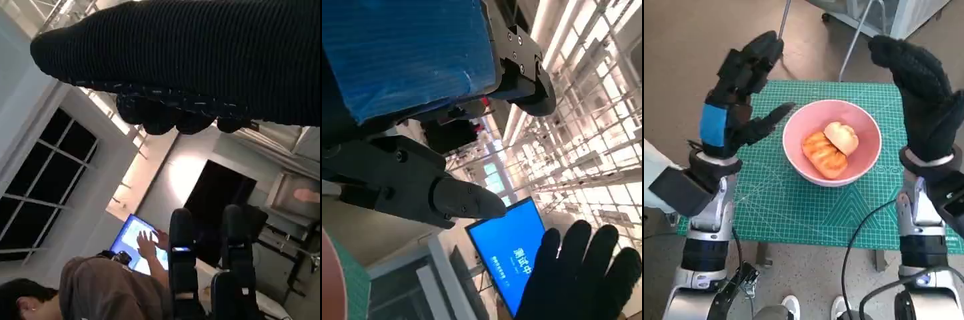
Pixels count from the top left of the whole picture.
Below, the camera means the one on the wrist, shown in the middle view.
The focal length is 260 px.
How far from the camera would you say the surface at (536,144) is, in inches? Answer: About 196.9 in from the camera.
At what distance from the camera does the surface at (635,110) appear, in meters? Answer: It's roughly 2.767 m from the lens.
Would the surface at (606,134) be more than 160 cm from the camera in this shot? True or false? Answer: true
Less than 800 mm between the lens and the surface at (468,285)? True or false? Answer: false
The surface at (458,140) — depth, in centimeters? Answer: It's about 168.8 cm away.
